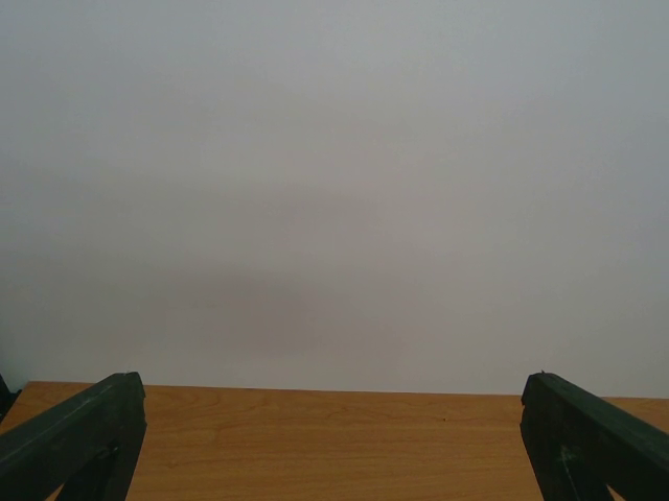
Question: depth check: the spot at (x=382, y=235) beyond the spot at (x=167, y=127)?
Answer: Yes.

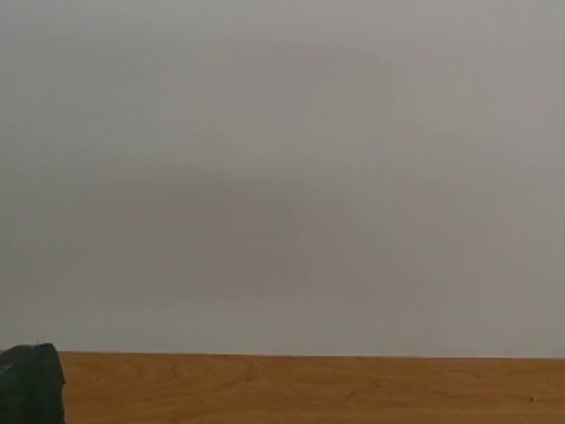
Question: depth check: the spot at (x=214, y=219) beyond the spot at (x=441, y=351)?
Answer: No.

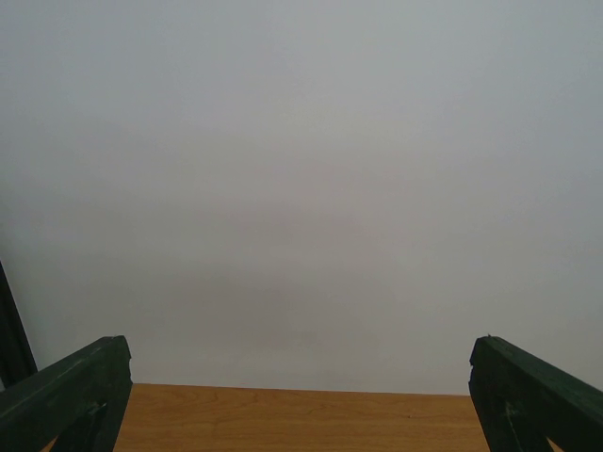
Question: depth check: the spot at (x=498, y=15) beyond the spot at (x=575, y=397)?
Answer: Yes.

